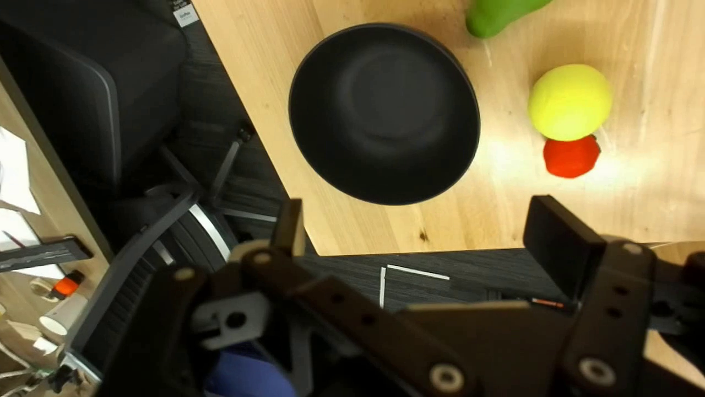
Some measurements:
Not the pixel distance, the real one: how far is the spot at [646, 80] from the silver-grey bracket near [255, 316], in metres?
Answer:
approximately 0.374 metres
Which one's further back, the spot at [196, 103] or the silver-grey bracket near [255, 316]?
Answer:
the spot at [196, 103]
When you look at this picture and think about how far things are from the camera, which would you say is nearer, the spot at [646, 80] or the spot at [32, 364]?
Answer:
the spot at [646, 80]
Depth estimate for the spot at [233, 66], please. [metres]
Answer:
approximately 0.433 metres
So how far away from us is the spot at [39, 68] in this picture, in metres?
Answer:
approximately 1.144 metres
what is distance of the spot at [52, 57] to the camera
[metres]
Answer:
approximately 1.108 metres
